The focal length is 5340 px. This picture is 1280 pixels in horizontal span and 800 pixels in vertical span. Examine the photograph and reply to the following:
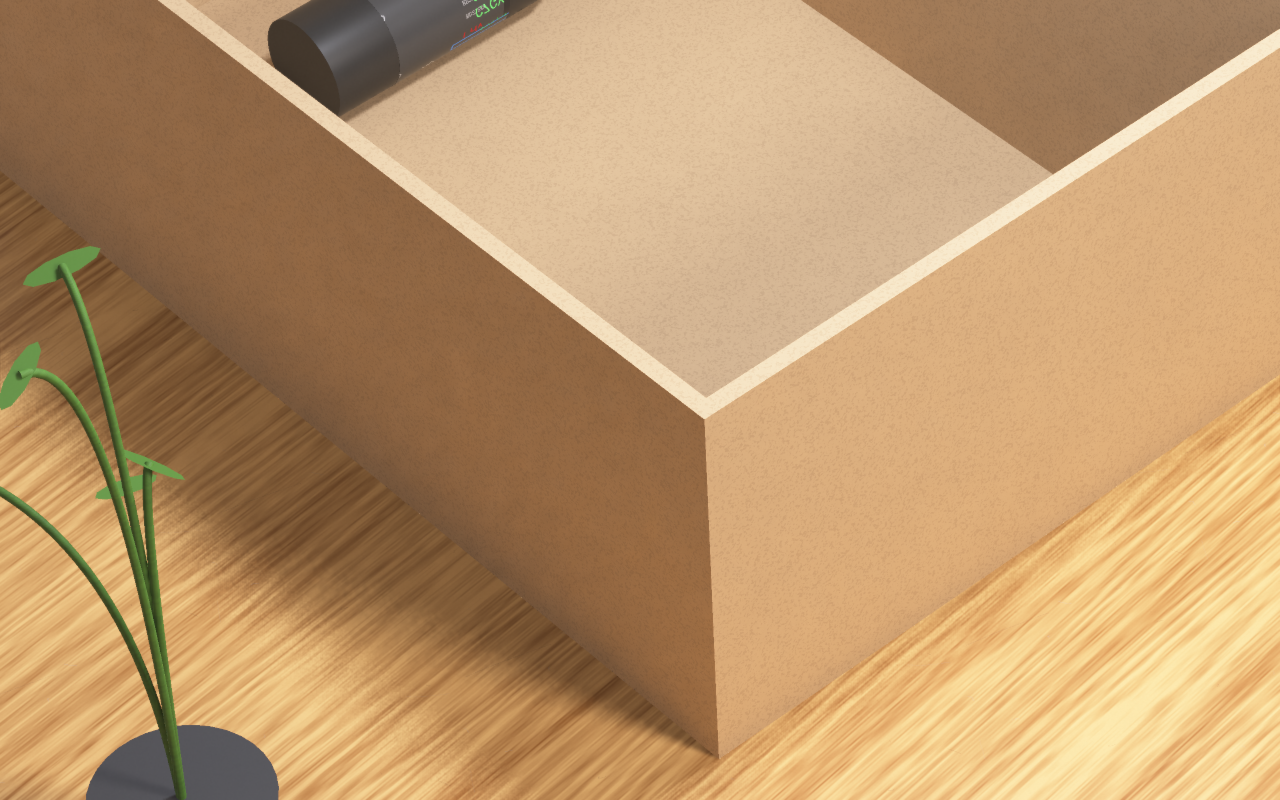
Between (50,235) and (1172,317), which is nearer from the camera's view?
(1172,317)

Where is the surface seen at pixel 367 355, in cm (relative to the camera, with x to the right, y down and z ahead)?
(-13.0, -2.1, 254.0)

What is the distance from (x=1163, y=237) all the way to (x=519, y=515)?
1.074ft

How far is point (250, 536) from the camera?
8.453 ft

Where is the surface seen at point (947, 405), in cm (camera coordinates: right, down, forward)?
(14.0, 0.3, 243.6)

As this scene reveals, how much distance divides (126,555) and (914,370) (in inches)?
16.42

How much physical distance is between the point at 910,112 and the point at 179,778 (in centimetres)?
63.5

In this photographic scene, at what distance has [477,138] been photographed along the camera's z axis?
277.3cm

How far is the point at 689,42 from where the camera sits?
2.821 m

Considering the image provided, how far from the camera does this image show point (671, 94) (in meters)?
2.792

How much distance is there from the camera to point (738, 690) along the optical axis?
244.2 cm

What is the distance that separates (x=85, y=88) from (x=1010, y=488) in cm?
50.6

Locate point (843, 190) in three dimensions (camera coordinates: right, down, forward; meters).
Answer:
(0.104, -0.107, 2.733)

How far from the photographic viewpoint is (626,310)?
2.676 metres

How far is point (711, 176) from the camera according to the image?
2.745 metres

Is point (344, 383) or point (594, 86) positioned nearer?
point (344, 383)

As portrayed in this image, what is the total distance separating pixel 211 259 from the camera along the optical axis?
2624mm

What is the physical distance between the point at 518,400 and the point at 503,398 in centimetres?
1.3

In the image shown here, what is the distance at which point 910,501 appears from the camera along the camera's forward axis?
2458 millimetres

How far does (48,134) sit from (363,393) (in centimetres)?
25.3
